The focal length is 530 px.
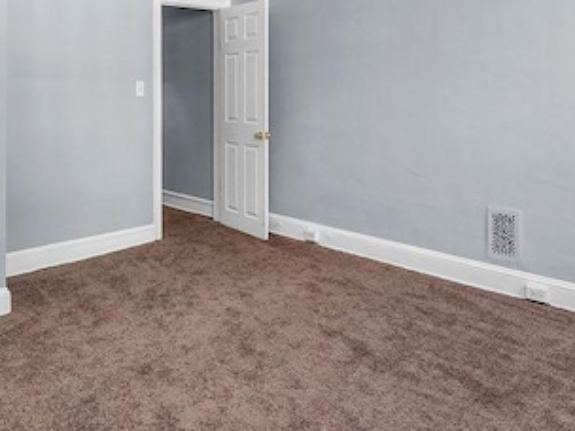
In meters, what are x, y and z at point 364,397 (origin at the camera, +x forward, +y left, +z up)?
(2.38, -0.30, -0.72)

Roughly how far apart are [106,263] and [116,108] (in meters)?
1.23

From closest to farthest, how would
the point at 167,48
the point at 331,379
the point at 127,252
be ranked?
the point at 331,379 < the point at 127,252 < the point at 167,48

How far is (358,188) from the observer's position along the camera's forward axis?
4.20m

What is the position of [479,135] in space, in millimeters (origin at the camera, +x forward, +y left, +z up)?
(3508, -1223, 542)

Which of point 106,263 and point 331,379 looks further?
point 106,263

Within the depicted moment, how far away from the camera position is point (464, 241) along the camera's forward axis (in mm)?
3695

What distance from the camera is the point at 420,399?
239 centimetres

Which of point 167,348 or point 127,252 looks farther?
point 127,252

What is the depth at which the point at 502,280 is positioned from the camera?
355 centimetres

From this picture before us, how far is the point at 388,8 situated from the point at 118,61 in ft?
7.08

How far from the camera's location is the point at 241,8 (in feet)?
14.5

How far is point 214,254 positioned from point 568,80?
8.75 ft

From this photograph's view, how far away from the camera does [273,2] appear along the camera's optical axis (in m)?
4.48

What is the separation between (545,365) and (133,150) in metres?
3.15

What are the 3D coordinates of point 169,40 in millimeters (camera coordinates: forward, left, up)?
(5724, 1375, 2017)

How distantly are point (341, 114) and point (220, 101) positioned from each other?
4.25 feet

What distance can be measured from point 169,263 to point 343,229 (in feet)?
4.58

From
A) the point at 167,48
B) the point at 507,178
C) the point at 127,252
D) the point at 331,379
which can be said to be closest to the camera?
the point at 331,379

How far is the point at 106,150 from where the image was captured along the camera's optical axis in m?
4.09

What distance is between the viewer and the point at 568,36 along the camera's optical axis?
305 centimetres

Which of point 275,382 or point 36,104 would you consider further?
point 36,104

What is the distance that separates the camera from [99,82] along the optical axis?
12.9 ft
